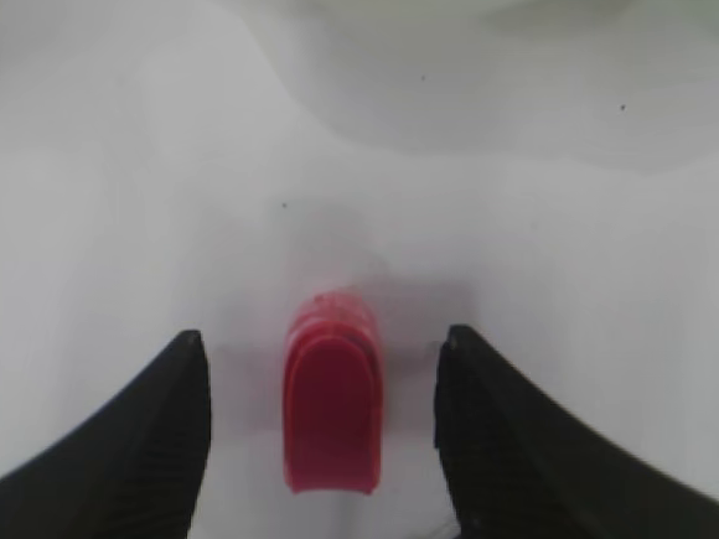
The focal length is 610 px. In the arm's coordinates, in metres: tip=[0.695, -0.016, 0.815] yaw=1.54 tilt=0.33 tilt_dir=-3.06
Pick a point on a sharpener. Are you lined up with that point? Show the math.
Sharpener: pixel (334, 409)
Going straight down, the gripper lands at: (318, 345)
Gap right in the image ≈ 0.003 m
Gap up in the image ≈ -0.010 m
Image right, in the arm's axes = (cos(yaw), sin(yaw)) = (cos(1.54), sin(1.54)) = (0.031, 1.000)
Image up, in the arm's axes = (-sin(yaw), cos(yaw)) = (-1.000, 0.031)
Move = gap right × image right + gap up × image up = 0.003 × (0.031, 1.000) + (-0.010) × (-1.000, 0.031) = (0.010, 0.003) m
Target = tip + move = (0.695, -0.016) + (0.010, 0.003) = (0.705, -0.013) m
Length of the move = √(0.010² + 0.003²) = 0.010 m
Lined up (within 0.02 m)? 0.010 < 0.02, so yes
